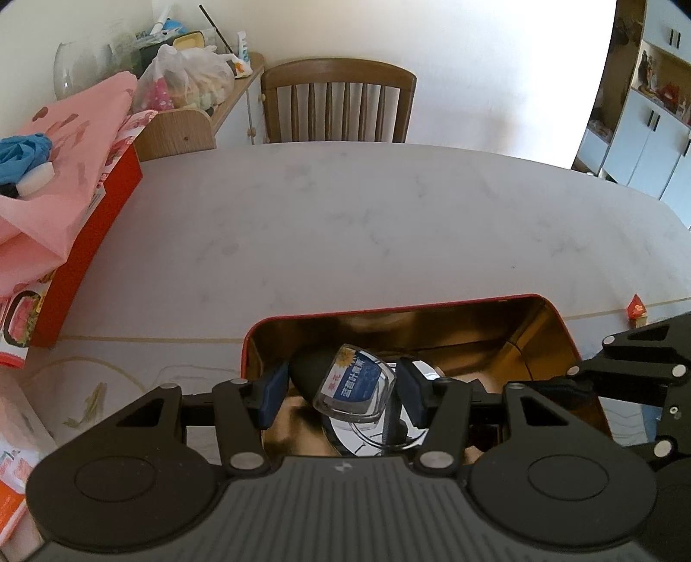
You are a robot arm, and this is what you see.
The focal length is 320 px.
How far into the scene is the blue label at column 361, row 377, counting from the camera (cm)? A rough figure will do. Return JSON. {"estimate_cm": 15}
